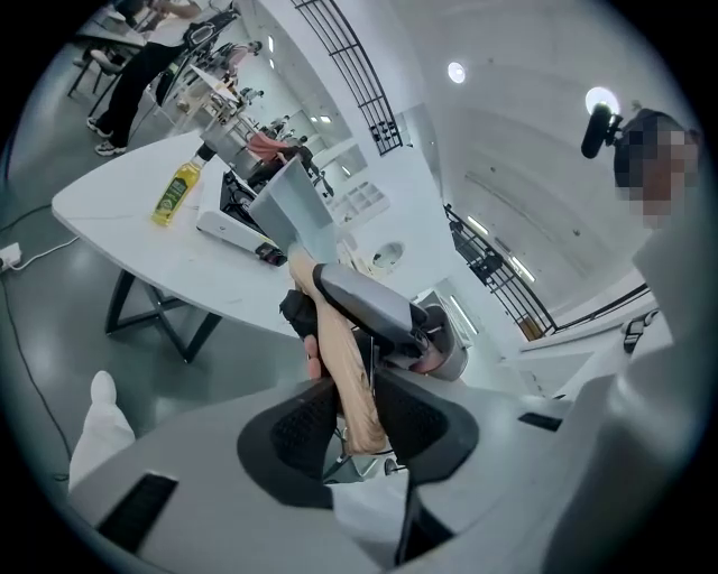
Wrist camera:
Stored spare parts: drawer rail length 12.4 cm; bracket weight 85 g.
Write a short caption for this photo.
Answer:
Wide-angle view from a gripper in a busy workspace
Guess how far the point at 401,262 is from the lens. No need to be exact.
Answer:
2.7 m
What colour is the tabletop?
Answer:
White
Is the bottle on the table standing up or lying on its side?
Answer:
Standing upright
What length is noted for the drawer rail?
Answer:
The drawer rail is noted as 12.4 cm long.
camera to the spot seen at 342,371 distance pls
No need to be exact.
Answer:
0.1 m
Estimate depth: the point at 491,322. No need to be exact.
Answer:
3.3 m
